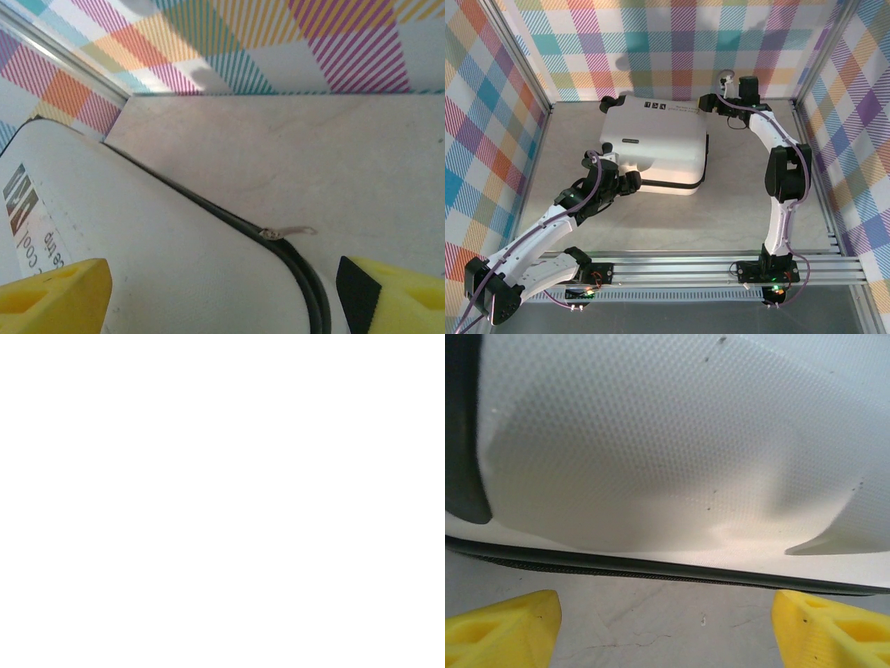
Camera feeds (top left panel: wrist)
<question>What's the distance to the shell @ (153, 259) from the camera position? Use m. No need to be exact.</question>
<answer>Roughly 0.12 m from the viewpoint.</answer>
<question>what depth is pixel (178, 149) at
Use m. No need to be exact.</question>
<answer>Close to 0.49 m.</answer>
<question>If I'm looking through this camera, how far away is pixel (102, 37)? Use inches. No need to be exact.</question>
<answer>It's about 20 in away.</answer>
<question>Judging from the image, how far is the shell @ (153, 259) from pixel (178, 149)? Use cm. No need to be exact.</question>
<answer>About 38 cm, straight-line.</answer>
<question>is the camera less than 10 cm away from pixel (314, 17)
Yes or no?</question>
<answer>no</answer>
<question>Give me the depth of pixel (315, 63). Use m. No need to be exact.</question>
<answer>0.32 m from the camera.</answer>
